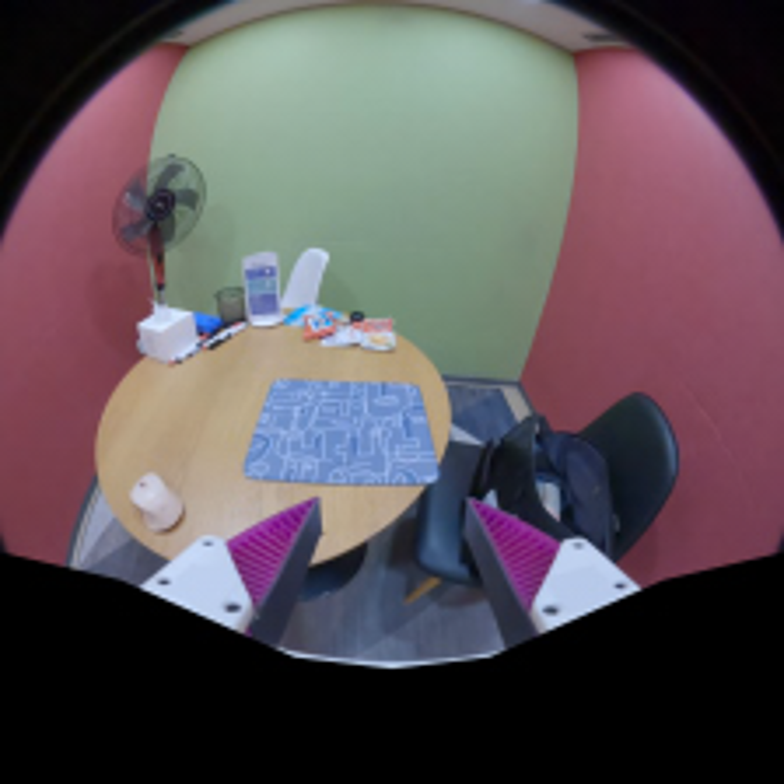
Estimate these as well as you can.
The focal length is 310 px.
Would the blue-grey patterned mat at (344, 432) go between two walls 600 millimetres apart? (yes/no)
Yes
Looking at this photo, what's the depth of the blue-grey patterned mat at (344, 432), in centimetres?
The blue-grey patterned mat at (344, 432) appears at a camera distance of 51 centimetres.
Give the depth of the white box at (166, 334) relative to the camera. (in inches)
The white box at (166, 334) is at a depth of 23 inches.
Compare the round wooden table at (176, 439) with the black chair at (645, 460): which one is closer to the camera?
In the depth comparison of the round wooden table at (176, 439) and the black chair at (645, 460), the closer one is the round wooden table.
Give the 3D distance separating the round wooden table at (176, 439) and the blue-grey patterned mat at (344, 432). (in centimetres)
The real-world distance between the round wooden table at (176, 439) and the blue-grey patterned mat at (344, 432) is approximately 31 centimetres.
